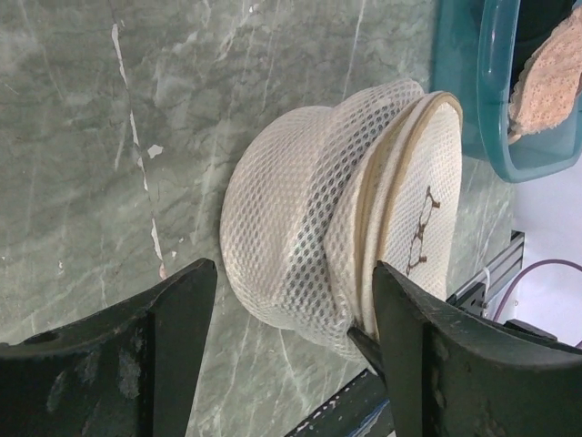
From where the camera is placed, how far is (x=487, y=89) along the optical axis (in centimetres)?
31.9

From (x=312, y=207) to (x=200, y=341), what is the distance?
89mm

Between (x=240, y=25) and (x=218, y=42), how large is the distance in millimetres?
19

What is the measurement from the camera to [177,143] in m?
0.224

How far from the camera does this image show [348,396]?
0.391 meters

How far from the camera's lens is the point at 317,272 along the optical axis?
0.198 meters

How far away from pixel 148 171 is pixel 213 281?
9.6 centimetres

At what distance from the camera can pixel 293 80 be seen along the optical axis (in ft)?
0.890

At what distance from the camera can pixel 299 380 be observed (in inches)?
13.21

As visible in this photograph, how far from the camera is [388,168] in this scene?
18.6 cm

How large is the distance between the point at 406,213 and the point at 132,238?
0.149 metres

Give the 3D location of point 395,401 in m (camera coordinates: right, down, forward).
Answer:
(0.030, 0.052, 0.109)

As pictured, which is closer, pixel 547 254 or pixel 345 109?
pixel 345 109

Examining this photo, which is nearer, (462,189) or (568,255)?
(462,189)

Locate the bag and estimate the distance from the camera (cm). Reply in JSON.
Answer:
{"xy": [325, 218], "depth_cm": 19.4}

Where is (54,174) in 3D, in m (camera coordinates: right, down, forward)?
(-0.110, -0.020, 0.186)

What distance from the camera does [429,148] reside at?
21.3 centimetres

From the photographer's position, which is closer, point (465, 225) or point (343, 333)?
point (343, 333)
